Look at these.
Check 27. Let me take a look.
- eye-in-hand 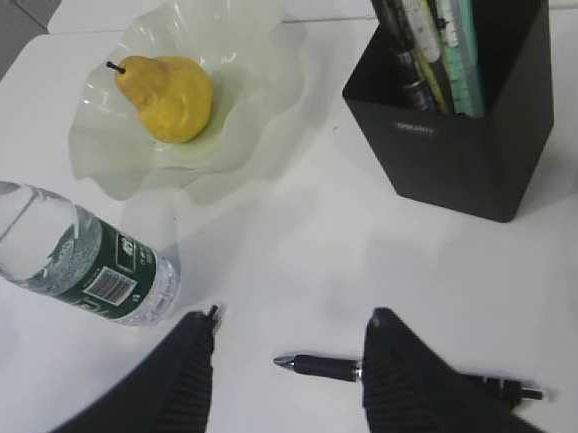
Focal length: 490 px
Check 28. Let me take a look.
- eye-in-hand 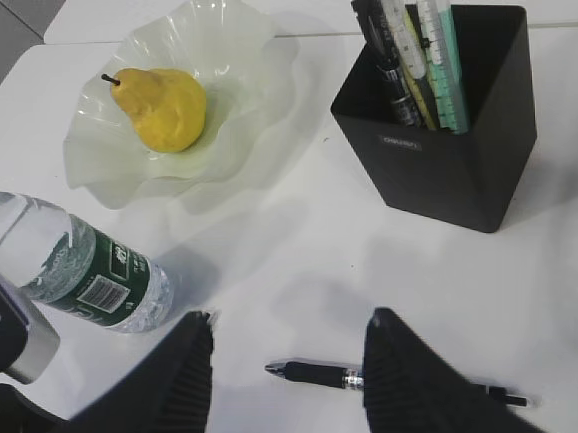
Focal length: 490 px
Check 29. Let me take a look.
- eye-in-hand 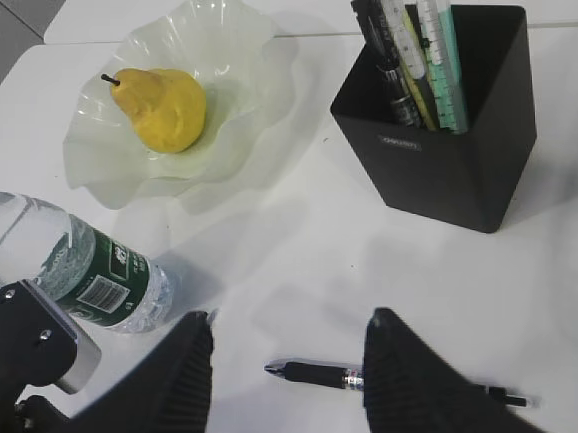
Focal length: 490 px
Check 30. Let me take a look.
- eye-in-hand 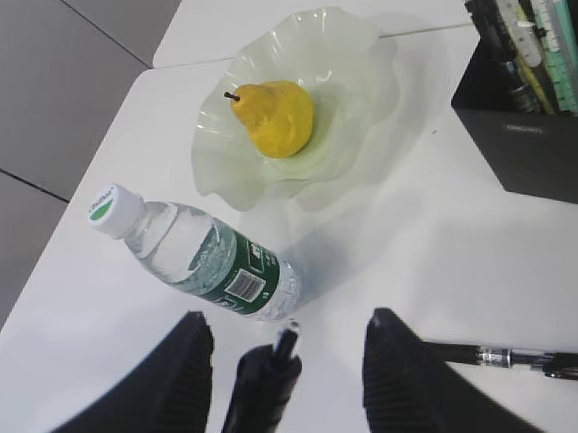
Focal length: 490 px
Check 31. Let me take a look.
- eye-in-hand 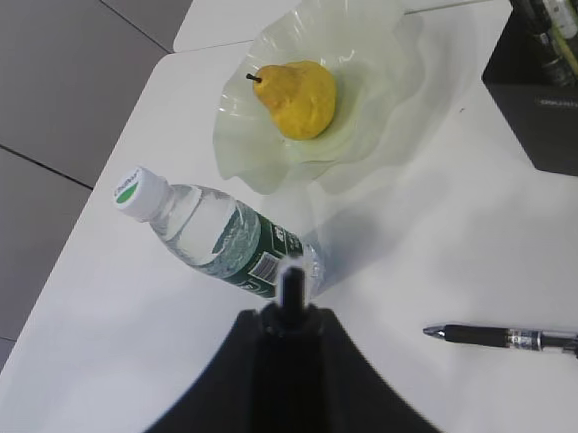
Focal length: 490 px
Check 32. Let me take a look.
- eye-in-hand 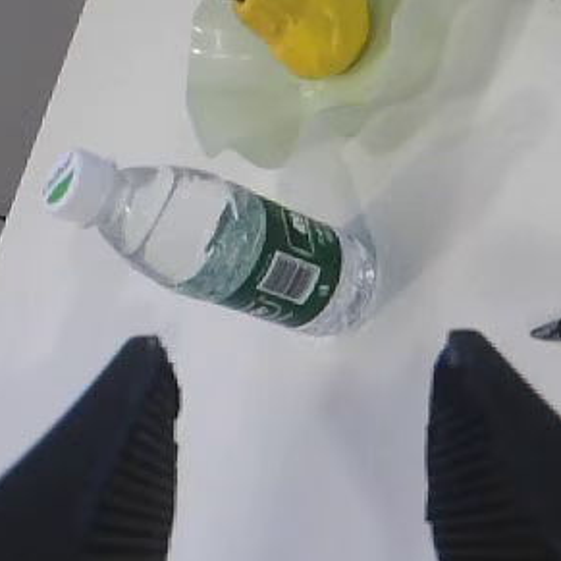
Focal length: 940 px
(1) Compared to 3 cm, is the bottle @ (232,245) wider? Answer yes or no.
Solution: Yes.
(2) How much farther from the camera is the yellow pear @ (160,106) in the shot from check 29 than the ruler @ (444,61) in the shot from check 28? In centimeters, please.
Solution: 15.6
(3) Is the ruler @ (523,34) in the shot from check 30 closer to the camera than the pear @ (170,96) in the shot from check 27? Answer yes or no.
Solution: Yes.
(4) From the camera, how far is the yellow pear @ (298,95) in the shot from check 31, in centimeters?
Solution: 44.3
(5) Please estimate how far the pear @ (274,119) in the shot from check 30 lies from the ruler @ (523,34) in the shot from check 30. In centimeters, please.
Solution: 22.6
